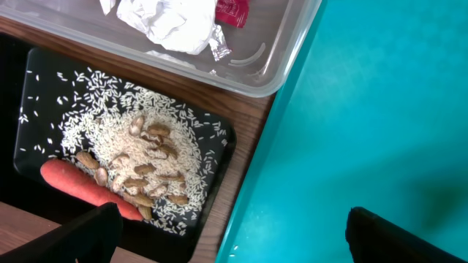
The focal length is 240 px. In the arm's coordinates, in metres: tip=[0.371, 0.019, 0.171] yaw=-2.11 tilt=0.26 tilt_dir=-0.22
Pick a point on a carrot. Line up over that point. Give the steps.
Carrot: pixel (62, 175)
Spot straight below the gripper: (247, 130)
Error right in the picture ~ -0.216 m
Error up in the picture ~ -0.057 m
Picture right, in the arm's axes = (cos(yaw), sin(yaw)) = (cos(-2.11), sin(-2.11)) = (-0.513, -0.858)
Picture up, in the arm's axes = (-sin(yaw), cos(yaw)) = (0.858, -0.513)
Move = error right * picture right + error up * picture up = -0.216 * (-0.513, -0.858) + (-0.057) * (0.858, -0.513) = (0.062, 0.215) m
Goal = tip + move = (0.371, 0.019) + (0.062, 0.215) = (0.433, 0.234) m
Length of the move = sqrt(0.062**2 + 0.215**2) = 0.224 m
Lined up to begin with (within 0.02 m)? 0.224 >= 0.02, so no
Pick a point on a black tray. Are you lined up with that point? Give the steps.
Black tray: pixel (26, 193)
Spot straight below the gripper: (247, 130)
Error right in the picture ~ -0.278 m
Error up in the picture ~ -0.088 m
Picture right, in the arm's axes = (cos(yaw), sin(yaw)) = (cos(-2.11), sin(-2.11)) = (-0.513, -0.858)
Picture up, in the arm's axes = (-sin(yaw), cos(yaw)) = (0.858, -0.513)
Move = error right * picture right + error up * picture up = -0.278 * (-0.513, -0.858) + (-0.088) * (0.858, -0.513) = (0.067, 0.284) m
Goal = tip + move = (0.371, 0.019) + (0.067, 0.284) = (0.438, 0.303) m
Length of the move = sqrt(0.067**2 + 0.284**2) = 0.292 m
Lined up (within 0.02 m)? 0.292 >= 0.02, so no
